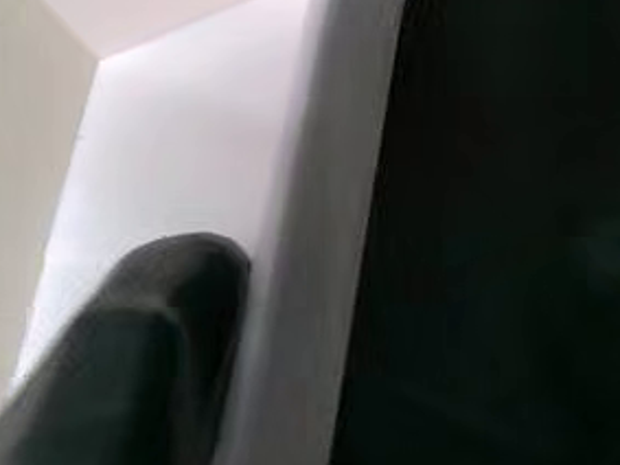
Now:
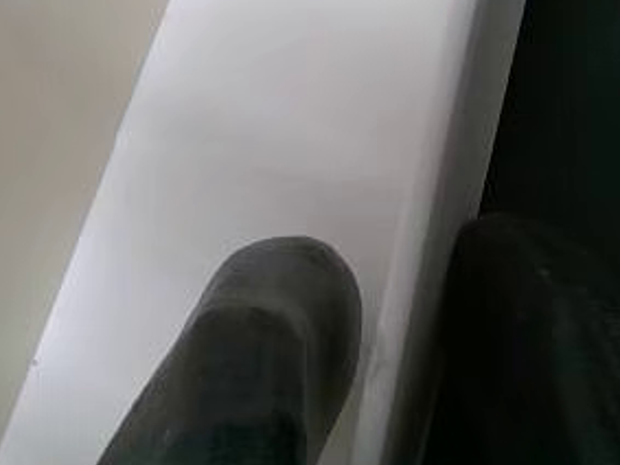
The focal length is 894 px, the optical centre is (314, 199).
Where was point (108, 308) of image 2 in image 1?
hidden
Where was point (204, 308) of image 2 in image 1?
on the gripper
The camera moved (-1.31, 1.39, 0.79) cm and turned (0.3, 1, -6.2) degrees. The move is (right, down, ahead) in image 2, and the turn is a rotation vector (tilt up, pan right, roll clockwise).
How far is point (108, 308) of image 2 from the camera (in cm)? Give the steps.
Match in image 1: hidden, so can't triangulate
Depth by eye ≈ 12.7 cm
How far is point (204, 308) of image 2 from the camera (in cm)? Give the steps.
Match in image 1: it moves with the camera, so can't triangulate
Depth by eye ≈ 8.3 cm
